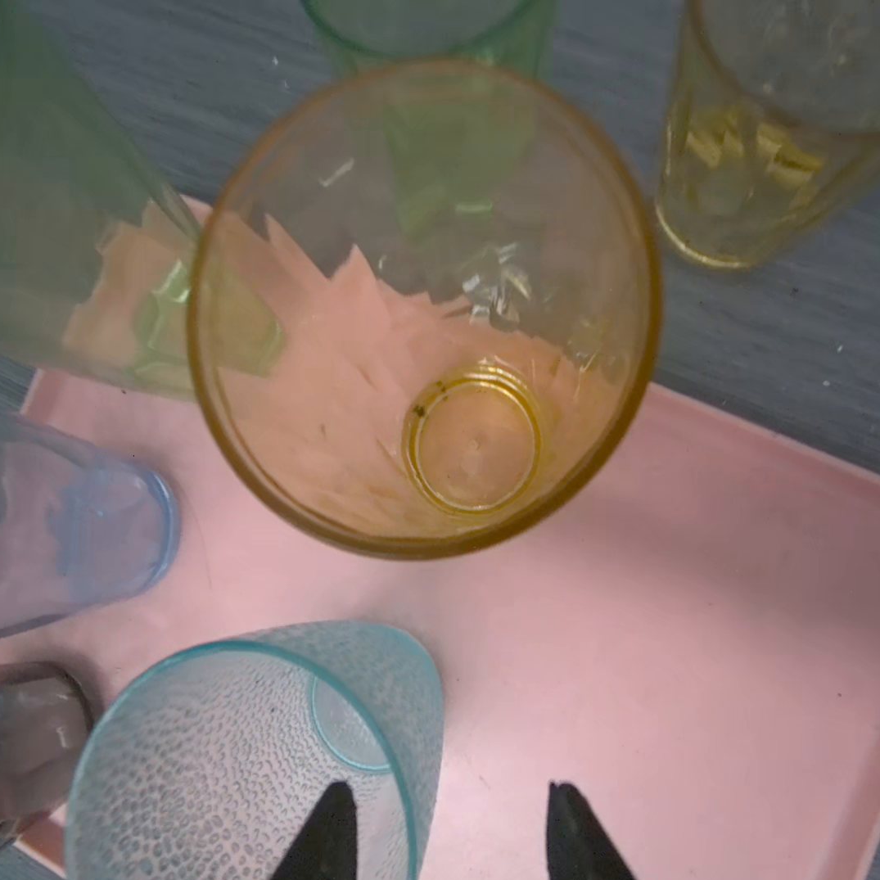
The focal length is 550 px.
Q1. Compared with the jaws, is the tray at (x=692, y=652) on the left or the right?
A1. right

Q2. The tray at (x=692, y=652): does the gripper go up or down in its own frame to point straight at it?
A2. down

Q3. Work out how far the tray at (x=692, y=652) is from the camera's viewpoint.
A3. about 0.215 metres

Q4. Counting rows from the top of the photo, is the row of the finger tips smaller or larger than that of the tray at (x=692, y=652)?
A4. larger

